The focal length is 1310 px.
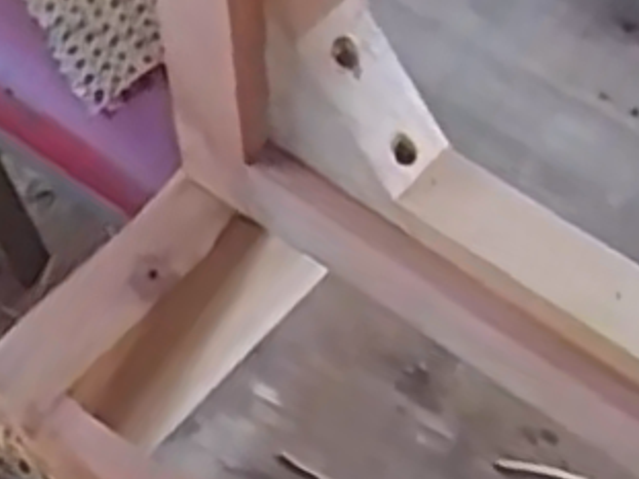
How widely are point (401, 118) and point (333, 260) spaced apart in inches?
2.40

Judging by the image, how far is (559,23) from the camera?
70.0cm

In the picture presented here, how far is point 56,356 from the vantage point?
1.554 ft

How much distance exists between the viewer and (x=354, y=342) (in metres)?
0.619

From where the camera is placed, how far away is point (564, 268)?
437 millimetres

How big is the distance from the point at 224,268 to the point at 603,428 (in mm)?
166

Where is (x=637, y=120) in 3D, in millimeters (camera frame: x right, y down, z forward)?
(166, -62, 673)

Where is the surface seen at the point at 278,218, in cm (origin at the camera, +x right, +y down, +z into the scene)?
(-1.5, -0.7, 49.0)

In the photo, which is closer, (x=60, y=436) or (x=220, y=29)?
(x=220, y=29)

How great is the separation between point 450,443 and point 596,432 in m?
0.156

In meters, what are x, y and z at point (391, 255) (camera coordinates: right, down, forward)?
(0.026, 0.006, 0.462)

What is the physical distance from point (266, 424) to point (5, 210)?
0.768m

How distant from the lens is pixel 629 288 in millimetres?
434

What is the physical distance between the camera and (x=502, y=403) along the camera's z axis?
594mm

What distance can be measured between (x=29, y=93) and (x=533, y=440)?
53.0cm

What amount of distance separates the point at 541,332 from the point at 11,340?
0.621 feet

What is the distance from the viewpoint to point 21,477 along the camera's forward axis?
46.5cm

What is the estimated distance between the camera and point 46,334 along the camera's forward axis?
0.479 m

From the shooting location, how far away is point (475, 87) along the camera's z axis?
2.256 feet
